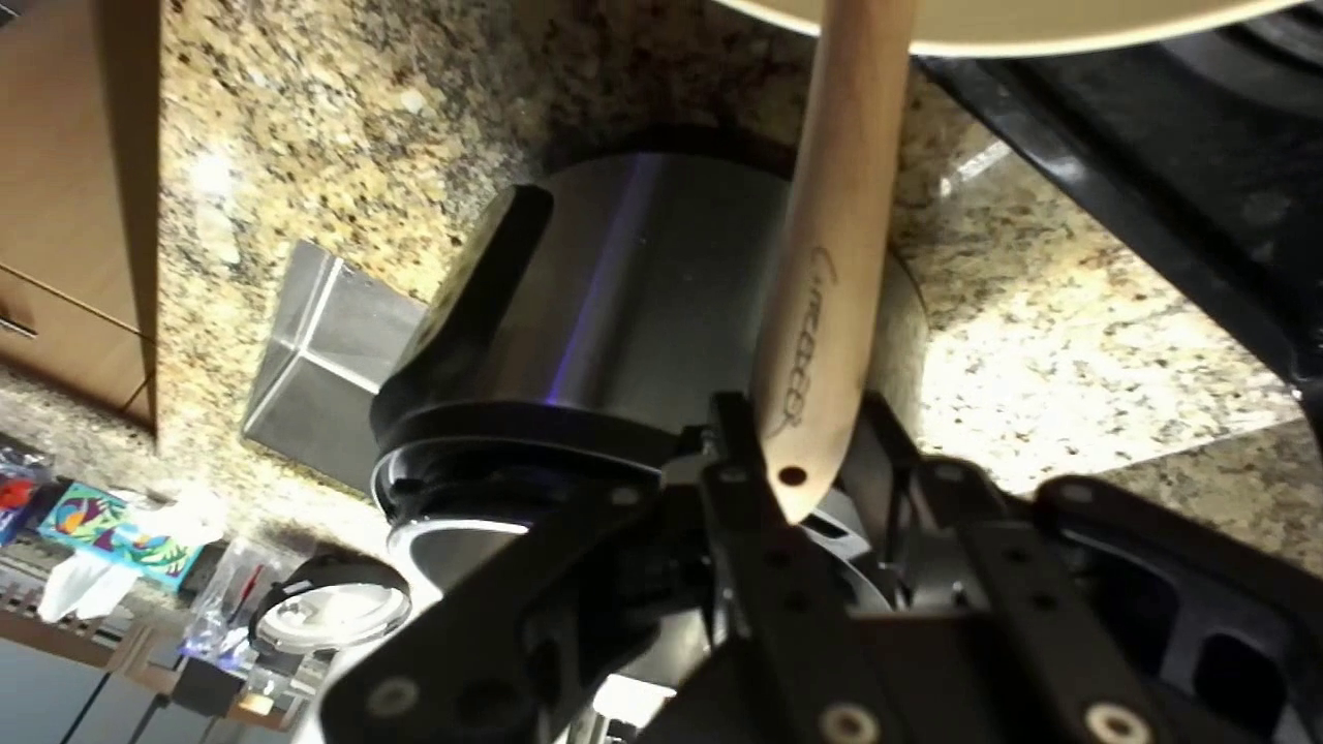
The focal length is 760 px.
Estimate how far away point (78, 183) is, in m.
1.161
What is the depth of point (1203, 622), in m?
0.103
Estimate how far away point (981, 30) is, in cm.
17.9
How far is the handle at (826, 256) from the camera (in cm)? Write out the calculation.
Physical span: about 2.0 cm
Endpoints: (782, 249), (883, 266)
Span in pixels = sqrt((883 - 782)^2 + (266 - 249)^2) = 102 px
Distance from the camera = focal length * physical span / span in pixels = 760 * 2.0 / 102 = 14.9 cm
